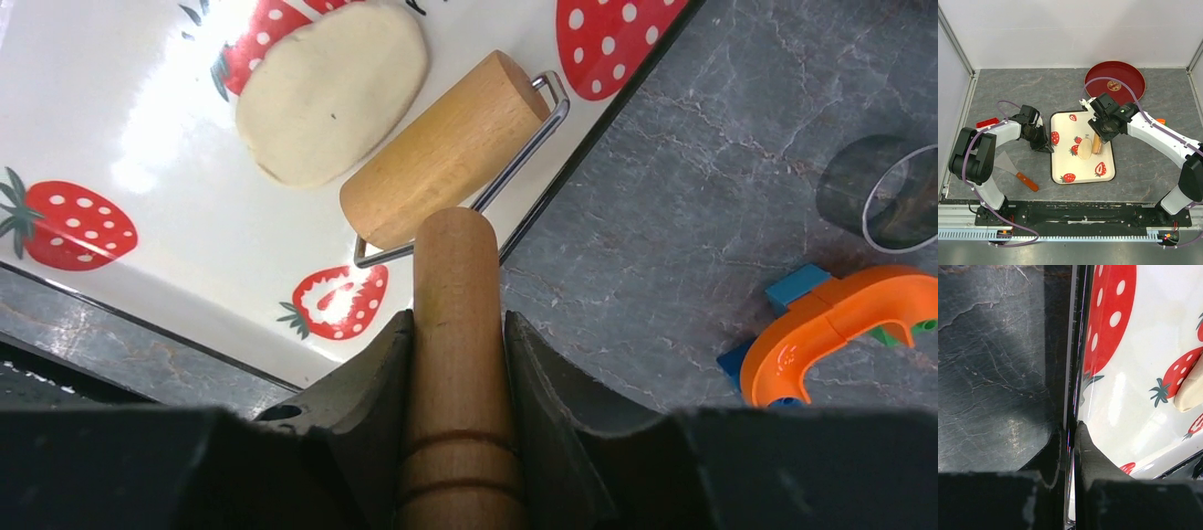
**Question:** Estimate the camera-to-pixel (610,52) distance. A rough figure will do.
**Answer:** 23 cm.

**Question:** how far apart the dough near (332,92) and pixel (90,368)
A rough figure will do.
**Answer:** 22 cm.

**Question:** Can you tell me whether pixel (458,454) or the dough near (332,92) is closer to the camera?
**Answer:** Pixel (458,454).

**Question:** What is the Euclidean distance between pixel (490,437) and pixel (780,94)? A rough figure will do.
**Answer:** 25 cm.

